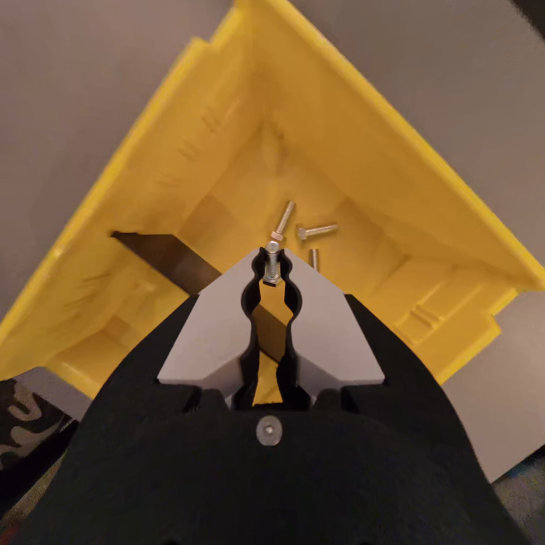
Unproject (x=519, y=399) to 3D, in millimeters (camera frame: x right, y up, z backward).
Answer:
(265, -136, -245)

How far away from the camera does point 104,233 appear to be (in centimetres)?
13.6

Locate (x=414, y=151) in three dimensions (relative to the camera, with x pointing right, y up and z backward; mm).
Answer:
(69, 59, -111)

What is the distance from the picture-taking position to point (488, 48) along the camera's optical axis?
0.186 m

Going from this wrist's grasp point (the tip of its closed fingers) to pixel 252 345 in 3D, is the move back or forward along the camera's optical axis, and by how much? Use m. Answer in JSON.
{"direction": "back", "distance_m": 0.079}

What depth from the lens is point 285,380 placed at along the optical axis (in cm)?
23.1

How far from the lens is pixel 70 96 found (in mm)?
202

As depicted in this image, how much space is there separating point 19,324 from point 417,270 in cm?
28.4

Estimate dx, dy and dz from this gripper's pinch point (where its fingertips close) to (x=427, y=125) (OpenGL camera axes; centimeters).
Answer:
(13.4, 11.2, -4.6)

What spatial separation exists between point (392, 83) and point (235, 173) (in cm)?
15.2

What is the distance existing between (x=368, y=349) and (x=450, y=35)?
26.9cm

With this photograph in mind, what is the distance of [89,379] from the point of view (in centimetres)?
19.9

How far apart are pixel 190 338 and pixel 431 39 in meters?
0.285

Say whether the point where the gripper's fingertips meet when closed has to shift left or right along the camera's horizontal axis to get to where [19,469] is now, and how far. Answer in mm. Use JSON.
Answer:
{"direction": "left", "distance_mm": 362}

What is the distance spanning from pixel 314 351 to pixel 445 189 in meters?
0.110

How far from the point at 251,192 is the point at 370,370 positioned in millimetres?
183

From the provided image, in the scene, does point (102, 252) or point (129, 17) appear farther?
point (129, 17)

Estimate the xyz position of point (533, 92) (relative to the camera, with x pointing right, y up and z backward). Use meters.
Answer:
(0.218, 0.150, -0.191)

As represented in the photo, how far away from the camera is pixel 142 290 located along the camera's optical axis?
0.229 meters

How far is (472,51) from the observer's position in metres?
0.187

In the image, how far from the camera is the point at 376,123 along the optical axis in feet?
0.371

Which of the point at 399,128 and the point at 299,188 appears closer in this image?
the point at 399,128

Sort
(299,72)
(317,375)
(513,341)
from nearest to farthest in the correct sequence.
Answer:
(317,375), (299,72), (513,341)

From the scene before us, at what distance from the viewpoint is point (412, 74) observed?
0.191 metres

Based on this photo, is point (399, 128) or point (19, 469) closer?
point (399, 128)

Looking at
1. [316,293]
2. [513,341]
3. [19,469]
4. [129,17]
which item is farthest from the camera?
[19,469]

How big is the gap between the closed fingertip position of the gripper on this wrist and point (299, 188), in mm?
86
